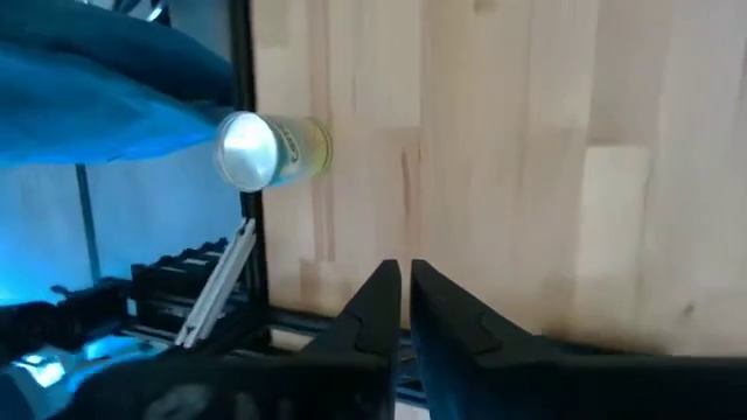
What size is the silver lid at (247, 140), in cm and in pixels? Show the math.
Real span ≈ 6.5 cm
Edge pixels: (247, 112), (247, 190)
Span in pixels = 190 − 112 = 78 px
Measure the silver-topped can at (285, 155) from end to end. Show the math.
Real span ≈ 11.2 cm
Edge pixels: (216, 149), (331, 160)
Span in pixels = √((331 − 216)² + (160 − 149)²) = 116 px
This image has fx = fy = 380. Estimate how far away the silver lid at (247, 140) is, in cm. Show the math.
Distance = focal length × real span / span in pixels = 380 × 6.5 / 78 = 31.7 cm
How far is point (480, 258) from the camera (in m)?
0.355
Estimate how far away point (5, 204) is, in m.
1.793
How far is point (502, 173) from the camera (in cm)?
33.3
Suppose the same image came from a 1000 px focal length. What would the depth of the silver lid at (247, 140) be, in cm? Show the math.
Distance = focal length × real span / span in pixels = 1000 × 6.5 / 78 = 83.3 cm
